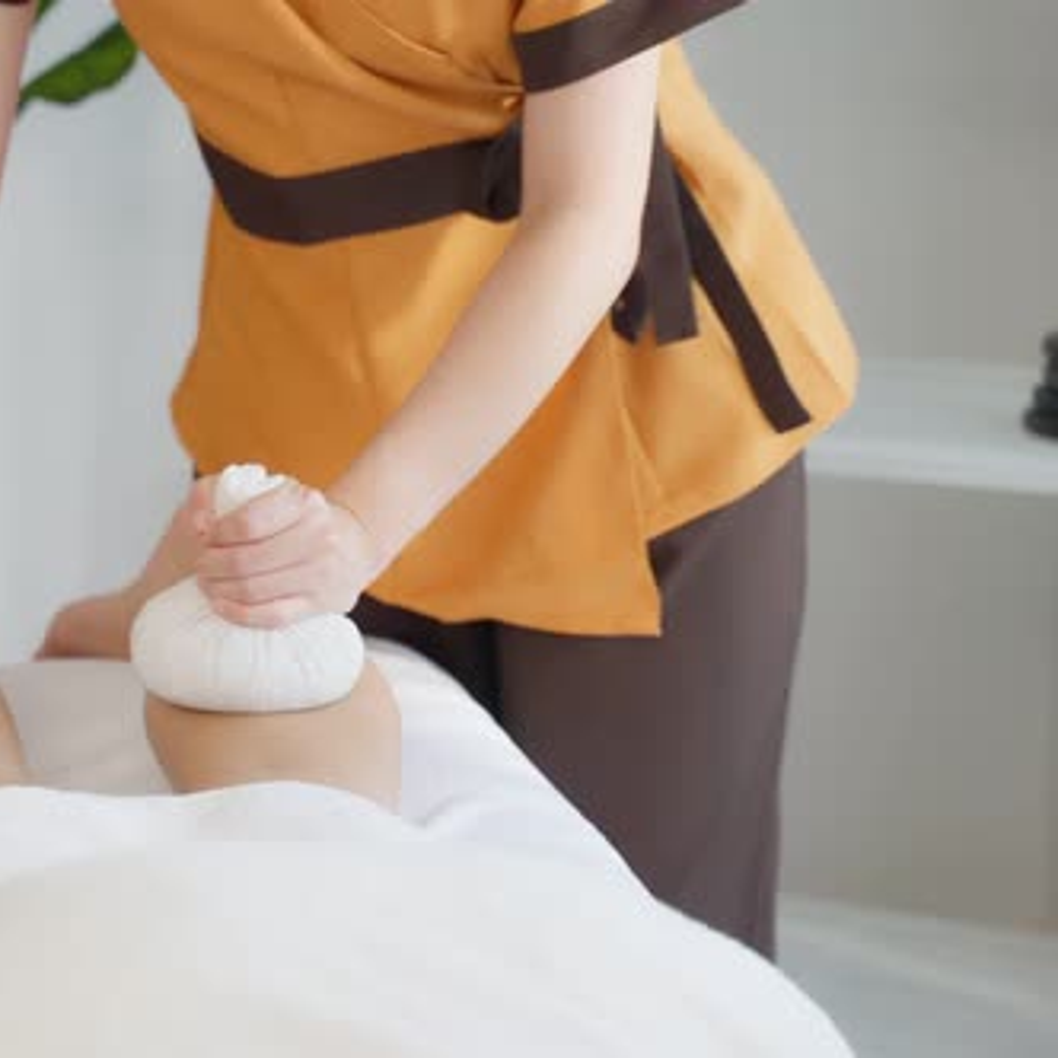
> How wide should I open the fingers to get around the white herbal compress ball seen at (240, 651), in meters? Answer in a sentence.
The physical width of the white herbal compress ball seen at (240, 651) comes out to 0.11 m.
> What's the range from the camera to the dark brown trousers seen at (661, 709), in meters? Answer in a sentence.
The dark brown trousers seen at (661, 709) has a depth from the camera of 2.27 m.
